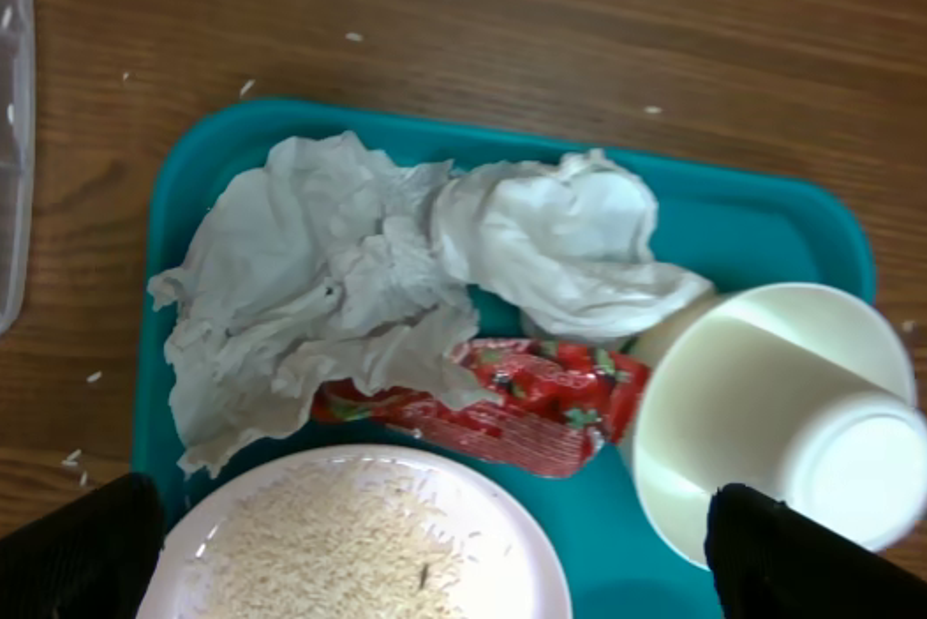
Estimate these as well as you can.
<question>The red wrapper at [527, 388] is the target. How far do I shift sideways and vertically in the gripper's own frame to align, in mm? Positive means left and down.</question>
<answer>-36, 56</answer>
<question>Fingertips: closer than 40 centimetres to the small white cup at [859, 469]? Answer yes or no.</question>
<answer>Yes.</answer>
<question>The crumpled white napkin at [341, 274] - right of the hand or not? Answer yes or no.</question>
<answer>No.</answer>
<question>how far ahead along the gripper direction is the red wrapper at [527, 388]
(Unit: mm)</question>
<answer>115</answer>
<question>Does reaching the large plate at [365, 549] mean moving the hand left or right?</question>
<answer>left</answer>
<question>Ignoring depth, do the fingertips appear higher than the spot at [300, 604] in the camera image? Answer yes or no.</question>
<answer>Yes.</answer>
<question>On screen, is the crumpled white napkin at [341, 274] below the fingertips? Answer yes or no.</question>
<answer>No.</answer>
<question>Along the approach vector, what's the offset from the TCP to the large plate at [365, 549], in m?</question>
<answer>0.10</answer>
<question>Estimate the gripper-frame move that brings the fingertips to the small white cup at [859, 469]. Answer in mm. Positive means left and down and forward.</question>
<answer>-136, 55, 69</answer>
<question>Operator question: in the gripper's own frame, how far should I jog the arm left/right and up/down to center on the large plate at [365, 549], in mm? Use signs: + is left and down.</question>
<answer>30, 132</answer>
